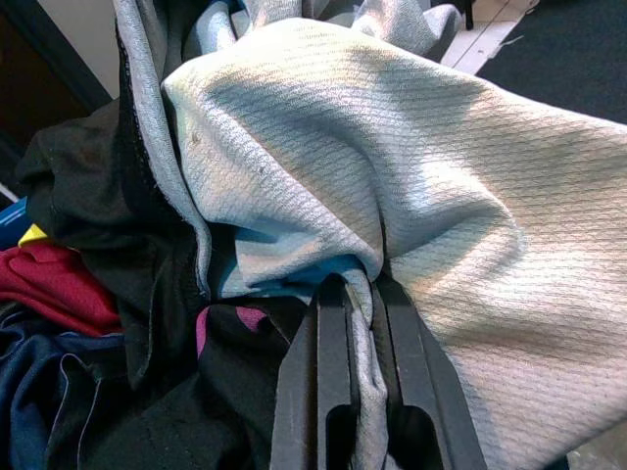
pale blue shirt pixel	[411, 187]
